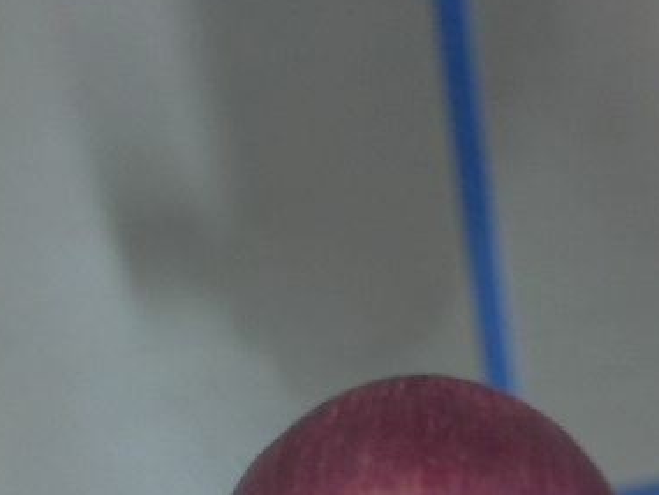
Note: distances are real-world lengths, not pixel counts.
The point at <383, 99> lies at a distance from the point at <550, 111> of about 2 inches.
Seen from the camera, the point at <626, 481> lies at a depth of 11 inches.
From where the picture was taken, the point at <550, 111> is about 10 inches away.
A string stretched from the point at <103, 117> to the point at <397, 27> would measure 4 inches.
